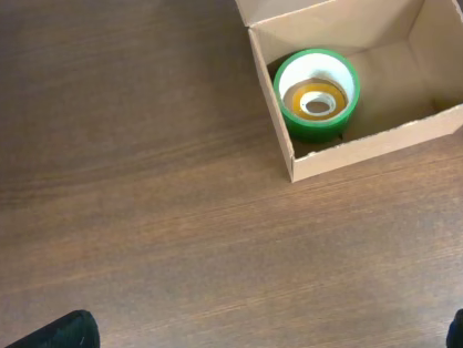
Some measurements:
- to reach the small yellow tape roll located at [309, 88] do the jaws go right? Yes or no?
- yes
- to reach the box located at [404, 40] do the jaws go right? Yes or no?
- yes
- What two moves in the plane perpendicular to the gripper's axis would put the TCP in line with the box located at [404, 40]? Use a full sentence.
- The alignment correction needed for the box located at [404, 40] in the end effector's frame is 15.6 centimeters right and 5.5 centimeters up.
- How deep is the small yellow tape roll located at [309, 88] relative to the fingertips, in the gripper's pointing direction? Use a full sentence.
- For the fingertips to be even with the small yellow tape roll located at [309, 88], the arm must advance 35.6 centimeters.
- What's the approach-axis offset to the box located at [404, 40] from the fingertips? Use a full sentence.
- The gripper's remaining advance to be level with the box located at [404, 40] is 40.9 centimeters.
